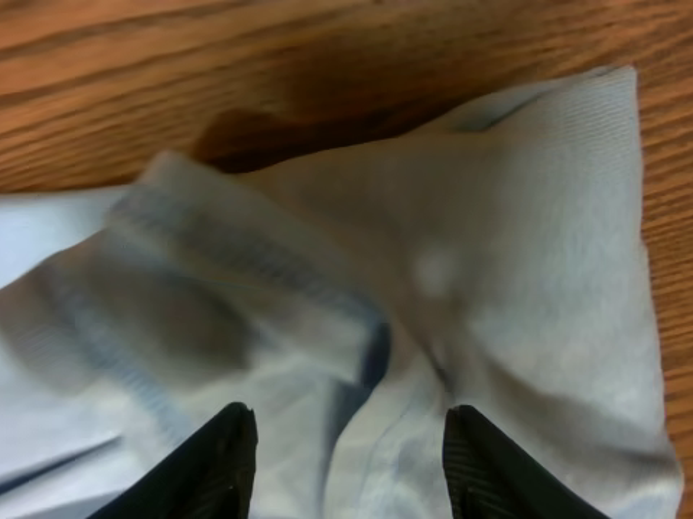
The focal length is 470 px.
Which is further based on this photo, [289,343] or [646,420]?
[646,420]

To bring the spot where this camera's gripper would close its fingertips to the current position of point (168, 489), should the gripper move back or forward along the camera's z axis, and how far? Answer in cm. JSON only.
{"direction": "back", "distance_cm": 3.5}

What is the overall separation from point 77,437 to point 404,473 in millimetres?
99

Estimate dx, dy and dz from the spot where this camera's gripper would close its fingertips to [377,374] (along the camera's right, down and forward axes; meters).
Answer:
(0.007, -0.008, 0.014)

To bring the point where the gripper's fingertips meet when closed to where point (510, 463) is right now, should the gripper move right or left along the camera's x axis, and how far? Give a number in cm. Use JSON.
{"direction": "right", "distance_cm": 2.3}

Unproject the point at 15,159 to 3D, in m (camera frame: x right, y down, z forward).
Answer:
(-0.085, -0.026, 0.120)

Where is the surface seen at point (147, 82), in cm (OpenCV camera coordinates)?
(-4.7, -4.2, 11.1)

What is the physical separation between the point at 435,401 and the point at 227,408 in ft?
0.17

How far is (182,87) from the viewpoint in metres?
0.11

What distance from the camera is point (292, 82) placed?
0.11 metres

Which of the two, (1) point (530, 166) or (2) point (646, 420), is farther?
(2) point (646, 420)

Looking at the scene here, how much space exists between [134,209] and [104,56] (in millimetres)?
45

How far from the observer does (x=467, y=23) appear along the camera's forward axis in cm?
10.3

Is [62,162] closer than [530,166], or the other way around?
[530,166]

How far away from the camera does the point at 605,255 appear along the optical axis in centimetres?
10.3

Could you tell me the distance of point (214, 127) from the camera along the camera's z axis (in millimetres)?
114

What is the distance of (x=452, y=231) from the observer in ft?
0.34

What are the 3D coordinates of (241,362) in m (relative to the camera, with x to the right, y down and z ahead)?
(-0.022, 0.022, 0.101)

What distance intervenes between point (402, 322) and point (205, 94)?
7.1 cm

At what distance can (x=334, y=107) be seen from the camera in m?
0.11

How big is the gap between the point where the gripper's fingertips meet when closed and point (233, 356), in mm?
28

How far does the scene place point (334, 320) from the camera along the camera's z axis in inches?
3.96

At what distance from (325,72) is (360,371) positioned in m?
0.07

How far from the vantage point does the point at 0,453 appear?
0.15 meters

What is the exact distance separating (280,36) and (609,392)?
0.12m
